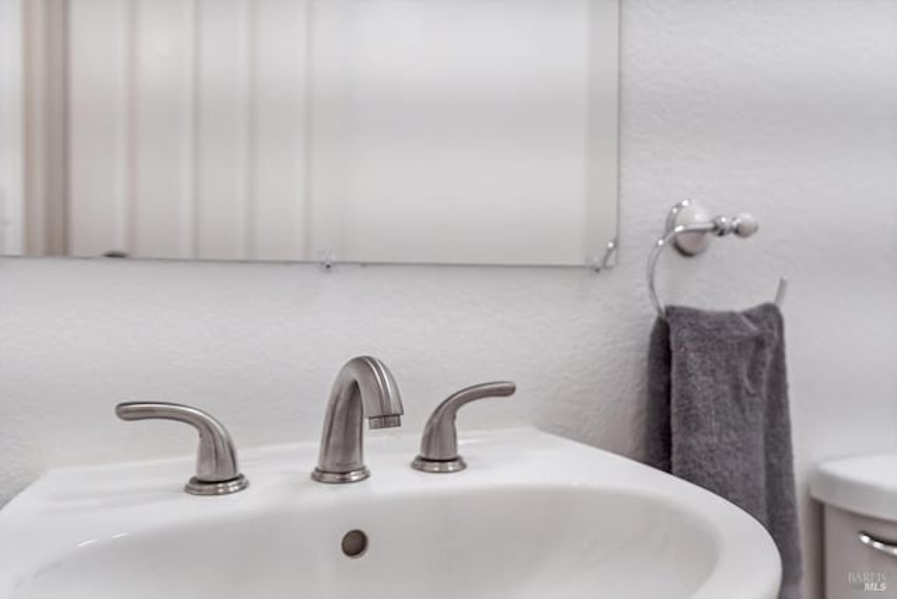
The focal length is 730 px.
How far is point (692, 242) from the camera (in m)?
1.036
